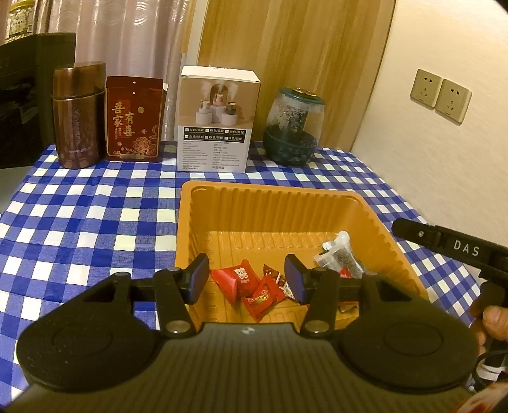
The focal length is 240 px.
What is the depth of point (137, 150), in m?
0.409
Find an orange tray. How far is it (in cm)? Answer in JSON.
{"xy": [231, 222], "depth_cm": 32.4}
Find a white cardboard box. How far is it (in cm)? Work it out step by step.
Pixel: (214, 135)
Edge pixels: (177, 118), (253, 122)
Size in the image = sqrt((253 - 177)^2 + (122 - 118)^2) = 76 px
Physical size ≈ 13.0 cm
Distance = focal length * physical size / size in the image = 240 * 13.0 / 76 = 41.1 cm
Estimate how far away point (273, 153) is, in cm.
51.2
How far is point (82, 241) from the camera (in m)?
0.249
